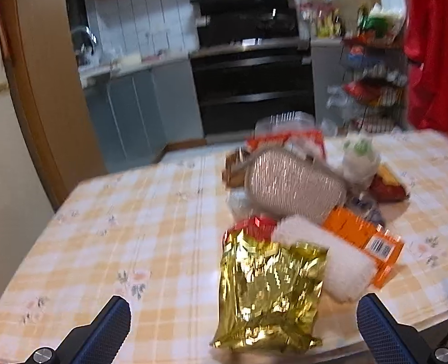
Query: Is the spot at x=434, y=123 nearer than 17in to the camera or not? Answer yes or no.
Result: no
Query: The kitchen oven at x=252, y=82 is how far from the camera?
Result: 202.8cm
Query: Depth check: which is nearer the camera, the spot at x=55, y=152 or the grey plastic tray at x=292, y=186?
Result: the grey plastic tray at x=292, y=186
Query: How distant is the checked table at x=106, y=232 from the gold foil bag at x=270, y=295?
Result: 37.4cm
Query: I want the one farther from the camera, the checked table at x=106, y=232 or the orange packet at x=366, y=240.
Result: the checked table
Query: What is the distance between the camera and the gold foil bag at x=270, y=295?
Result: 25.6cm
